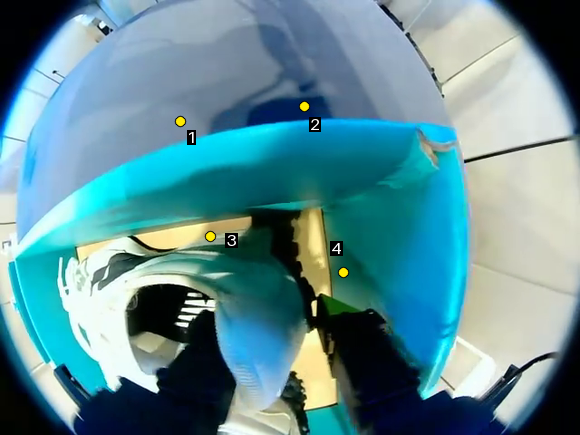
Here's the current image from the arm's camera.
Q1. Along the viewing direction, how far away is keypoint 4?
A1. The camera is 13.0 cm from keypoint 4.

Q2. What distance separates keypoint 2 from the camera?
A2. 16.8 cm.

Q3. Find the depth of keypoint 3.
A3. 15.7 cm from the camera.

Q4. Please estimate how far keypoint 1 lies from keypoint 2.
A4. Somewhere around 13.2 cm.

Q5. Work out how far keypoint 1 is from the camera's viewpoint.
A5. I'd estimate 16.1 cm.

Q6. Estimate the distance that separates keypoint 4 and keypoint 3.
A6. They're about 11.3 cm apart.

